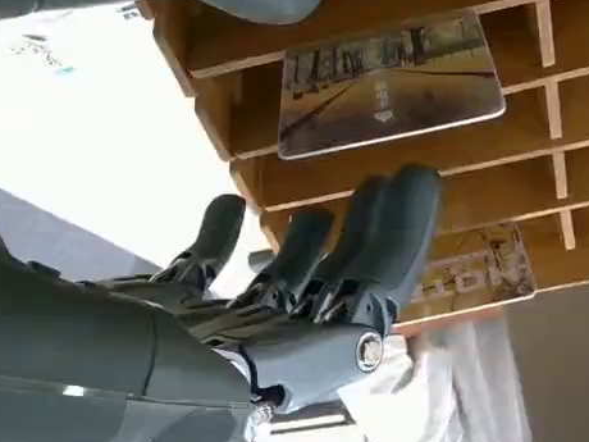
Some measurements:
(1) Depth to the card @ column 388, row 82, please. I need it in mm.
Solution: Estimated at 135 millimetres.
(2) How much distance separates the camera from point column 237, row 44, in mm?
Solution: I'd say 162 millimetres.
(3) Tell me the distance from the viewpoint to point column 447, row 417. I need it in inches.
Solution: Roughly 23.6 inches.
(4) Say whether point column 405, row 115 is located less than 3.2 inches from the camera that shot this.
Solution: No
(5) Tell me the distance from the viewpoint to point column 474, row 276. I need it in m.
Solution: Close to 0.176 metres.
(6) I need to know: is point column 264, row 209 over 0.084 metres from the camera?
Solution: Yes
